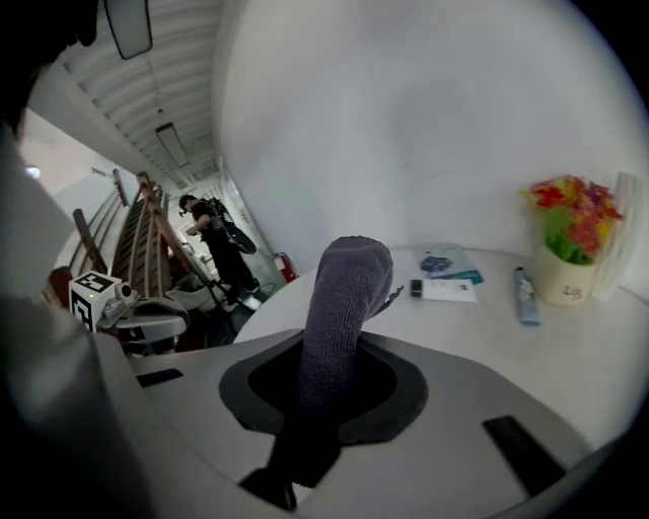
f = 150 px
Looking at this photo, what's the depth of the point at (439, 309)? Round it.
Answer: The point at (439, 309) sits about 22 cm away.
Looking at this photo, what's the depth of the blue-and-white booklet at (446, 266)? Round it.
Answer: The blue-and-white booklet at (446, 266) sits about 28 cm away.
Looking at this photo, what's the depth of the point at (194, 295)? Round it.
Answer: The point at (194, 295) sits about 111 cm away.
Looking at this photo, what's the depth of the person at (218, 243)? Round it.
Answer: The person at (218, 243) sits about 168 cm away.
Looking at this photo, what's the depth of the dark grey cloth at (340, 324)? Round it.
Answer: The dark grey cloth at (340, 324) sits about 8 cm away.
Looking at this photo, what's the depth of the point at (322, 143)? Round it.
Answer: The point at (322, 143) sits about 47 cm away.
